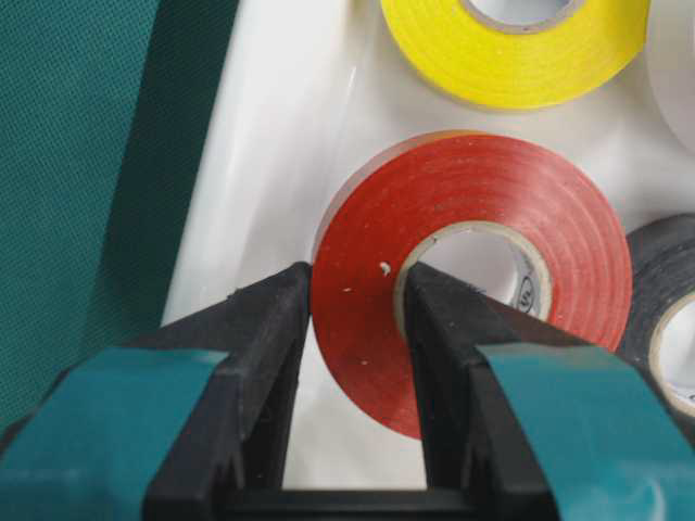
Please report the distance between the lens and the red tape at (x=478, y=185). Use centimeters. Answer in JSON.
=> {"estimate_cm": 14.1}
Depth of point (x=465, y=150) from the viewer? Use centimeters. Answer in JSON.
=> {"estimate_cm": 14.0}
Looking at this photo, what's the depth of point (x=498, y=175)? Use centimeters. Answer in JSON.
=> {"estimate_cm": 14.0}
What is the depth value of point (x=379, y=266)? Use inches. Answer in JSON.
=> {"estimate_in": 5.7}
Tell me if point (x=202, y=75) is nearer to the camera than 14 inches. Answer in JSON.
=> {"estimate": true}
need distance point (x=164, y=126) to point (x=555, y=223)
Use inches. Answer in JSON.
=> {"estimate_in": 4.5}
